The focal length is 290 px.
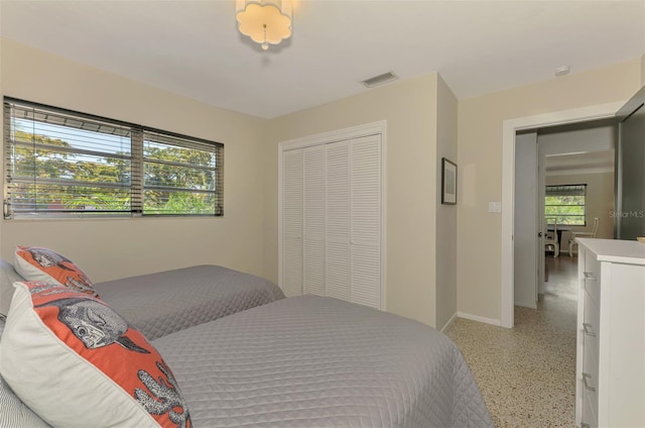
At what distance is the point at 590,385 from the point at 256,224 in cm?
355

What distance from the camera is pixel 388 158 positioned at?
117 inches

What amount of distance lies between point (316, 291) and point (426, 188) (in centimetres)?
179

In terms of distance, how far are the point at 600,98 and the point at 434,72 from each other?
1472mm

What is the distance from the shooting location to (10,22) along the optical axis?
2014 mm

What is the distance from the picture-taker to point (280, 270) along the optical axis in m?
3.94

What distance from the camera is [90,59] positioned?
2461mm

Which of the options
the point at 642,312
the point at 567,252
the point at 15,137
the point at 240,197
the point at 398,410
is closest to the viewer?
the point at 398,410

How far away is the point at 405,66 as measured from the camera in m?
2.56

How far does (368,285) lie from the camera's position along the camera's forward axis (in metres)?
3.11

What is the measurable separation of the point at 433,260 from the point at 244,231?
8.00 ft

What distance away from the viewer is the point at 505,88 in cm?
300

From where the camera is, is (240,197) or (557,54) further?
(240,197)

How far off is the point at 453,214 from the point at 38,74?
3.99 m

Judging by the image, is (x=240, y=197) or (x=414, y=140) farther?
(x=240, y=197)

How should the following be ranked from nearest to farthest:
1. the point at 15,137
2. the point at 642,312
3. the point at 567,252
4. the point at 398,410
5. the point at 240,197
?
the point at 398,410, the point at 642,312, the point at 15,137, the point at 240,197, the point at 567,252

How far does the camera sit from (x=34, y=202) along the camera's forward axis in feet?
7.67

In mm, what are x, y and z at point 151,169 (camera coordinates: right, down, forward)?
(-1800, -473, 3059)

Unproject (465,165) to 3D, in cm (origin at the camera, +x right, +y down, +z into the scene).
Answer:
(161, -55, 328)

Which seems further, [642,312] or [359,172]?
[359,172]

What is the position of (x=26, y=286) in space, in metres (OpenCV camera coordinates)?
(-0.74, 0.18, 0.73)

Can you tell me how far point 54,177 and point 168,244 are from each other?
1.12 m

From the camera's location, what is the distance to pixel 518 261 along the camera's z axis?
3697 mm
